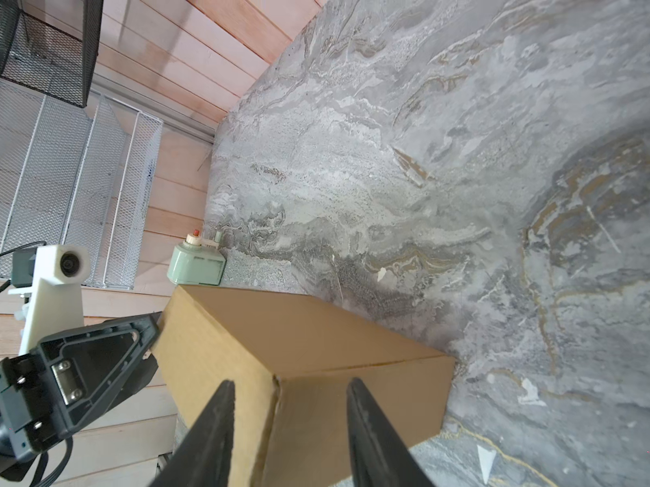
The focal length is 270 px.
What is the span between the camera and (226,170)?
0.563 m

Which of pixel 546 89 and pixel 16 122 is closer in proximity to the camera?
pixel 546 89

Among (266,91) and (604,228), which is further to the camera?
(266,91)

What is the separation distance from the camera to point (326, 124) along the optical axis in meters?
0.349

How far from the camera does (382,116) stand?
0.940ft

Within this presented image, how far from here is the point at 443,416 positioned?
0.663ft

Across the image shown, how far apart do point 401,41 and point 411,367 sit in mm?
285

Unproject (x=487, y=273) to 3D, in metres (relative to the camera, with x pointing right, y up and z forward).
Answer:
(0.107, -0.019, 0.201)

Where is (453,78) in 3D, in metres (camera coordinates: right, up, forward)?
(0.104, 0.129, 0.241)

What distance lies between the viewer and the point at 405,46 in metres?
0.281

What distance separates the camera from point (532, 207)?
0.624 ft

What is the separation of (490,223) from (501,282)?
0.038m

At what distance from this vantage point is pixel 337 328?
19.7 centimetres

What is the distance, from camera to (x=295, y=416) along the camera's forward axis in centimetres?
10.9

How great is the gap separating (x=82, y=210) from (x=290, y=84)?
0.467 meters

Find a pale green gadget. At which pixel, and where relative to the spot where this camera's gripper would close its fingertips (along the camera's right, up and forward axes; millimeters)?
(197, 265), offset (-209, 13, 356)

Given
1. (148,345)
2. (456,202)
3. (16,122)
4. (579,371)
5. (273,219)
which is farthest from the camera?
(16,122)

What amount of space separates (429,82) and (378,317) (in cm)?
20.1
